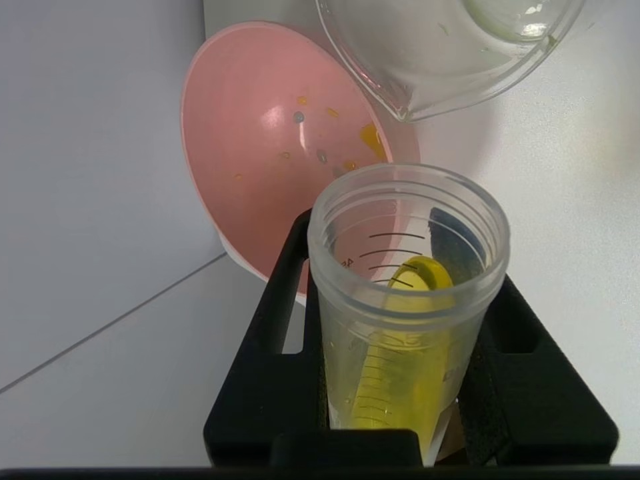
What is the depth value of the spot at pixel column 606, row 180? 19.9cm
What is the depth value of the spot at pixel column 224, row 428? 6.6cm
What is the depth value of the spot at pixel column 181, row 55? 31.3cm
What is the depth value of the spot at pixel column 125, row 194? 32.4cm
